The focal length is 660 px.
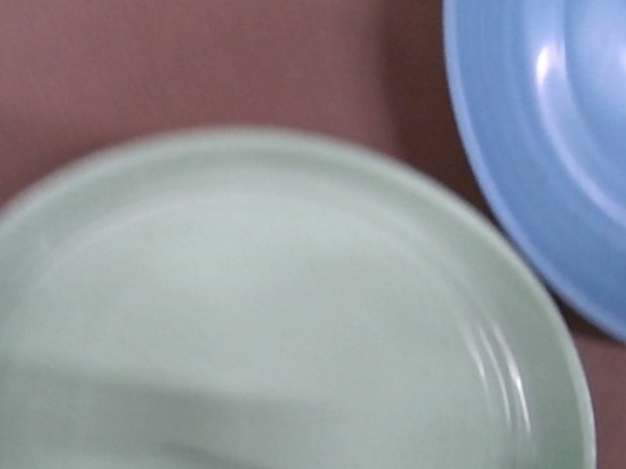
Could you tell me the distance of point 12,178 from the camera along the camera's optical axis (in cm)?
18.7

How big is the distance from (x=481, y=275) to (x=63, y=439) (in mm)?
134

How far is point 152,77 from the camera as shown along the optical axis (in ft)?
0.613

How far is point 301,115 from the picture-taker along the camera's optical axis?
192mm

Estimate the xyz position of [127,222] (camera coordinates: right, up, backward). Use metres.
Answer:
(-0.053, 0.003, -0.185)

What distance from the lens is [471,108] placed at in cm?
16.9

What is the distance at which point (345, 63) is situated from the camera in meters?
0.191

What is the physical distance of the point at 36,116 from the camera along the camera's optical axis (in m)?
0.185

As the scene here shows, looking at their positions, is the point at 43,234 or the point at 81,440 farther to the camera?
the point at 81,440

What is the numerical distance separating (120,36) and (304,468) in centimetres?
14.0

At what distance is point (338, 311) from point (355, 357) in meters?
0.015

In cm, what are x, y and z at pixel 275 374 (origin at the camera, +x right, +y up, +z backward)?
(-1.2, -4.2, -19.8)

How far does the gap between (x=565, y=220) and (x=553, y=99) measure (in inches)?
1.29

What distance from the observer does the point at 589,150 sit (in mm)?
192

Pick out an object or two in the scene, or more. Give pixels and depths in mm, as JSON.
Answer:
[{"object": "green plate", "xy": [243, 341], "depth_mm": 196}]

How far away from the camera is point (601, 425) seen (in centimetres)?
21.5

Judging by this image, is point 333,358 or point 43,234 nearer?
point 43,234
